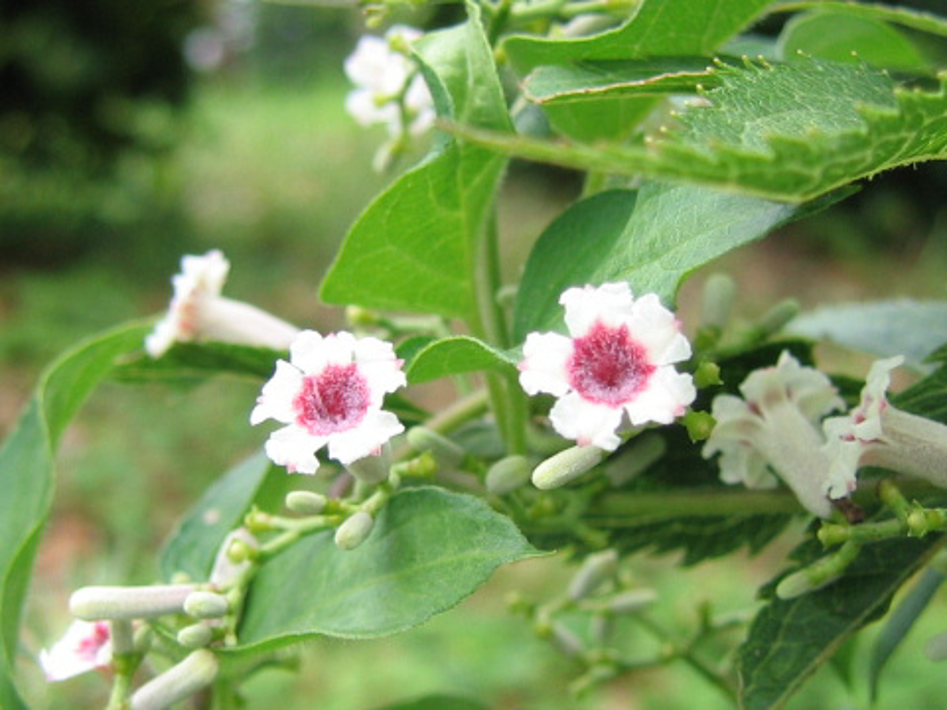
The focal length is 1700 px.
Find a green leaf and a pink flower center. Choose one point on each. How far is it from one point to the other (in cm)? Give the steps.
Green leaf: pixel (381, 570), depth ≈ 10.1 cm
Pink flower center: pixel (608, 365), depth ≈ 9.7 cm
Gap in the image plane ≈ 1.8 cm
Depth gap = 10.1 − 9.7 = 0.4 cm
Total distance = √(gap in the image plane² + depth gap²) = √(1.8² + 0.4²) = 1.8 cm
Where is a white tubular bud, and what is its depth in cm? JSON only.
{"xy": [129, 602], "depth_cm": 10.8}
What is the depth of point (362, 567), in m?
0.10
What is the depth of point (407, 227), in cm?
10.7
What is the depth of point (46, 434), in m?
0.13
